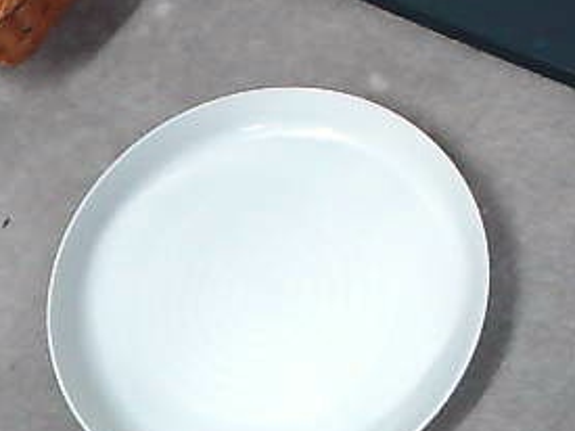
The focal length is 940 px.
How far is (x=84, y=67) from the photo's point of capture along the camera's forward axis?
482 mm

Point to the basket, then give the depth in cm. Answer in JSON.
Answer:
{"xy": [5, 3], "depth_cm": 43.1}

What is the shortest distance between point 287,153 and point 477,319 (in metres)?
0.116

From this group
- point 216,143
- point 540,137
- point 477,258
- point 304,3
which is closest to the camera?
point 477,258

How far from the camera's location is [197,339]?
396 millimetres

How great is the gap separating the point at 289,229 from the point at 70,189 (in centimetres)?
11.5

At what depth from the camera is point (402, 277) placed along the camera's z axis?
389 millimetres

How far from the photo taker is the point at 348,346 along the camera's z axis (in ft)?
1.248

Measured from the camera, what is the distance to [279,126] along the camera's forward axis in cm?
43.1

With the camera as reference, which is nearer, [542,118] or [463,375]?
[463,375]

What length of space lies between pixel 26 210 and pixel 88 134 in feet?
0.160

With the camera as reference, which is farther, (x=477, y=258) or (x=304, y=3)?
(x=304, y=3)

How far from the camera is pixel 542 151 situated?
405 mm

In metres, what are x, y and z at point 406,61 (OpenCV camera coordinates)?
(0.052, -0.068, 0.439)

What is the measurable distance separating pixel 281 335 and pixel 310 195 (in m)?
0.065

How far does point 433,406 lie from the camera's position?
0.349 m

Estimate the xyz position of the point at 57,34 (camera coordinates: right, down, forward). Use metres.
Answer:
(-0.121, -0.096, 0.496)

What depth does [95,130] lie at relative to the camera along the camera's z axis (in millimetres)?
463
